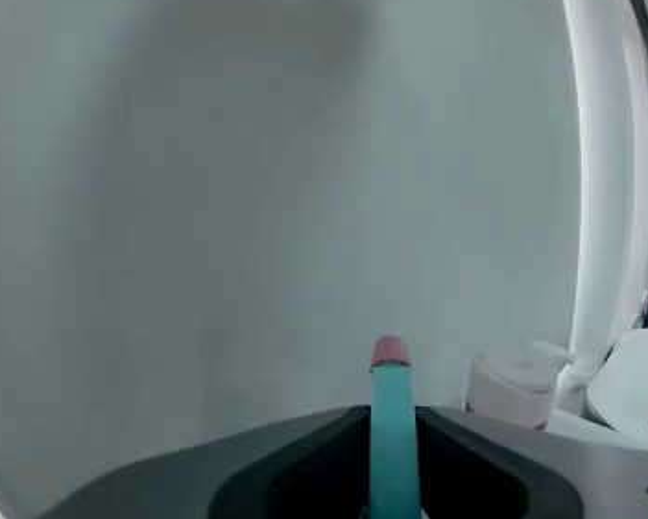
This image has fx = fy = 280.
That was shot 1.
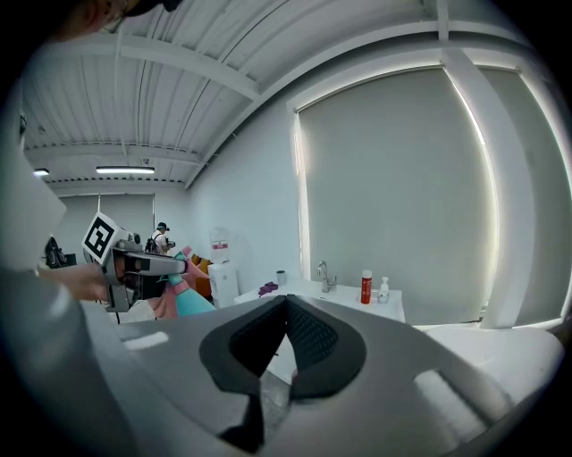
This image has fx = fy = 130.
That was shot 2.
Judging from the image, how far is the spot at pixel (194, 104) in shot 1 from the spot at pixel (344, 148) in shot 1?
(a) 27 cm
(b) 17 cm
(b) 17 cm
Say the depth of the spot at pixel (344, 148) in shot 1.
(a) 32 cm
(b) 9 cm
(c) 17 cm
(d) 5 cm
(a) 32 cm
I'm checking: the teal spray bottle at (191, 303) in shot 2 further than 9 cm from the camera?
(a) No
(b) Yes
(b) Yes
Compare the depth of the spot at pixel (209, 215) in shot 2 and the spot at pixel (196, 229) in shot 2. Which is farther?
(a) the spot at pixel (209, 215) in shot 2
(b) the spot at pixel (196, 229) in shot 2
(b) the spot at pixel (196, 229) in shot 2
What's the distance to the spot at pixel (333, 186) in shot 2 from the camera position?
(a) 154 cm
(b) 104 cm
(b) 104 cm
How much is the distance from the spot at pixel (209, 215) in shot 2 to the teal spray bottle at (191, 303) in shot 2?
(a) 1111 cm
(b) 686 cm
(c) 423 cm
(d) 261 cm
(d) 261 cm
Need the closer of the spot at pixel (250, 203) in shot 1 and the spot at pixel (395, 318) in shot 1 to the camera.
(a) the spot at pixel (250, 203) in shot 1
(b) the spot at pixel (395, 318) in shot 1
(a) the spot at pixel (250, 203) in shot 1
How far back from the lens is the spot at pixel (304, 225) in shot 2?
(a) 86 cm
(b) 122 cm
(b) 122 cm
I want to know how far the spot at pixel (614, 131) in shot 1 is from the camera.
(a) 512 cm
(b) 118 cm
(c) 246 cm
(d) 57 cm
(d) 57 cm
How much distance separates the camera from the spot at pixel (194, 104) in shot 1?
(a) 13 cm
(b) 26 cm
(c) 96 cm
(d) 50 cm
(b) 26 cm
